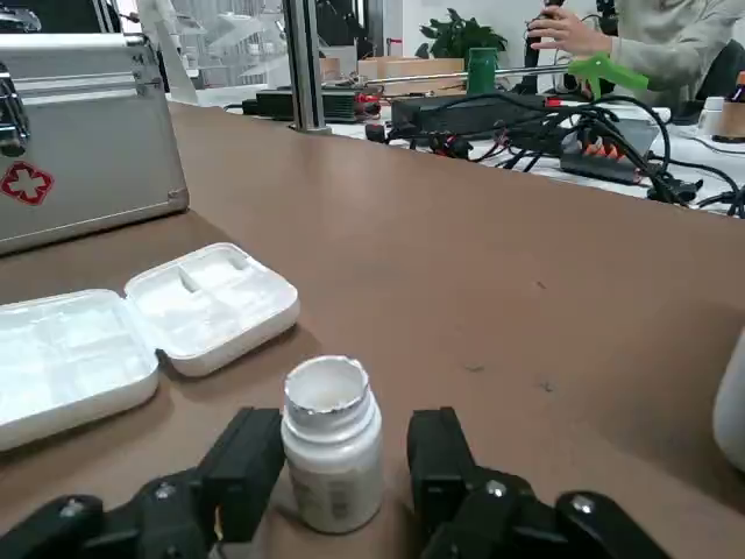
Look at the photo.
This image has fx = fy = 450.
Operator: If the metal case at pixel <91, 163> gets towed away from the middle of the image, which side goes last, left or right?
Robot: Right
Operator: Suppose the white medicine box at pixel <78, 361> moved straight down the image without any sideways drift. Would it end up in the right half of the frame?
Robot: No
